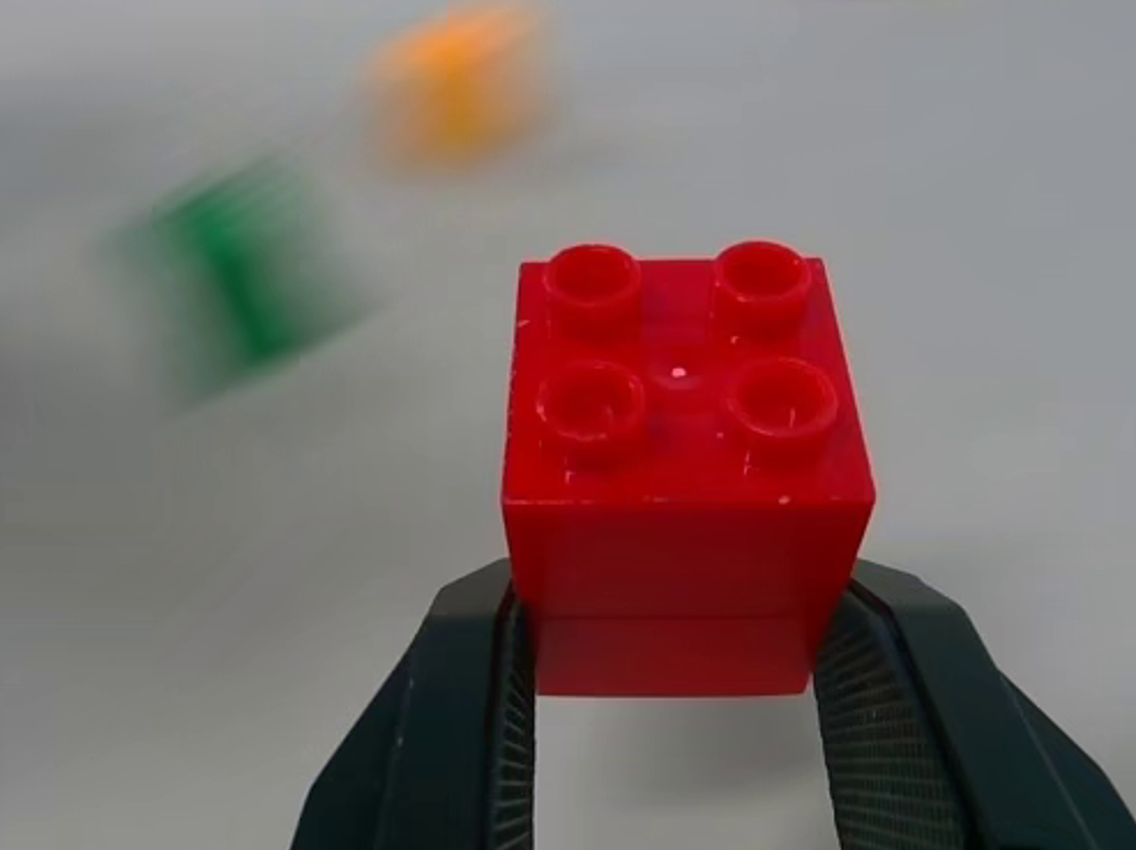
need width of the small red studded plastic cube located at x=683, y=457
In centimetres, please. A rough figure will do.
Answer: 3 cm.
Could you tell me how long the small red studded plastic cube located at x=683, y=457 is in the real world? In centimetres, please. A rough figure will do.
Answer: 5 cm.
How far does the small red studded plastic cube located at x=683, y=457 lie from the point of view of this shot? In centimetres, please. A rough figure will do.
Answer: 8 cm.
